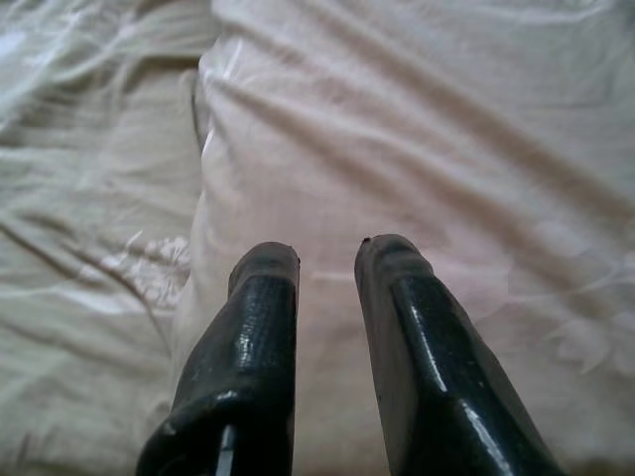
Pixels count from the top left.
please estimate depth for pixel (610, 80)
About 0.279 m from the camera.

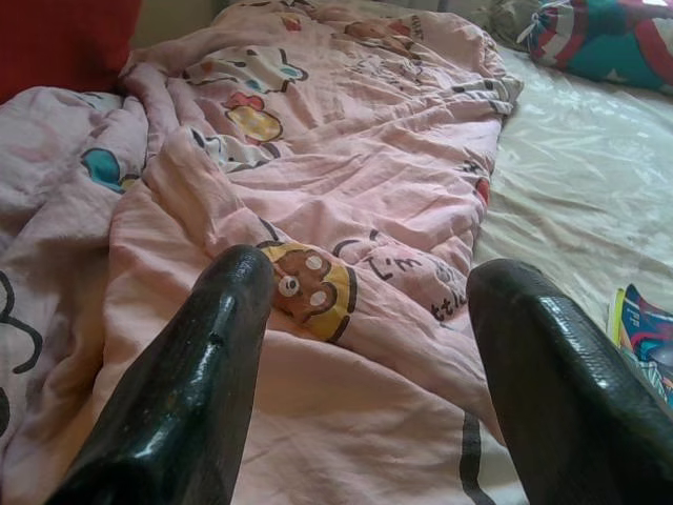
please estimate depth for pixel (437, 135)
About 0.563 m from the camera.

